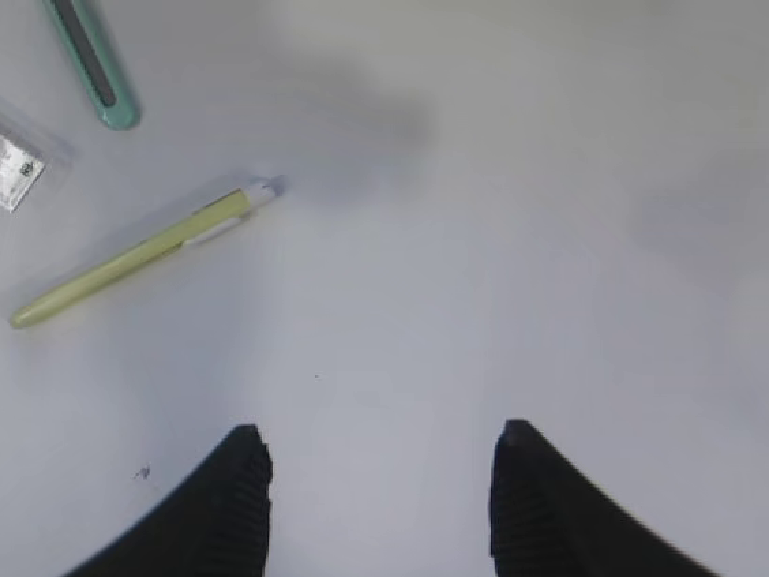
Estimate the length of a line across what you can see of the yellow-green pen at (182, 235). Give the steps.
Real size ≈ 12.8 cm
Opposite edges: (14, 327), (274, 186)
Size in pixels = √((274 - 14)² + (327 - 186)²) = 296 px
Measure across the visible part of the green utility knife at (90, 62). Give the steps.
Real size ≈ 1.8 cm
Opposite edges: (77, 69), (112, 52)
Size in pixels = √((112 - 77)² + (69 - 52)²) = 39 px
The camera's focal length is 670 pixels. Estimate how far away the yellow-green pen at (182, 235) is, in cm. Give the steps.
Distance = focal length · real size / size in pixels = 670 · 12.8 / 296 = 29.0 cm
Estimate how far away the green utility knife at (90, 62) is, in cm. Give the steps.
Distance = focal length · real size / size in pixels = 670 · 1.8 / 39 = 30.9 cm
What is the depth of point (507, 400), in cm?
33.0
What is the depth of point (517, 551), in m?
0.10
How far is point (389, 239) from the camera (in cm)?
32.0
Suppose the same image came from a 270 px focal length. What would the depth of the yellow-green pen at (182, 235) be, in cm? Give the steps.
Distance = focal length · real size / size in pixels = 270 · 12.8 / 296 = 11.7 cm
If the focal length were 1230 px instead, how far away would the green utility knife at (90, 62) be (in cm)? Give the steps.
Distance = focal length · real size / size in pixels = 1230 · 1.8 / 39 = 56.8 cm
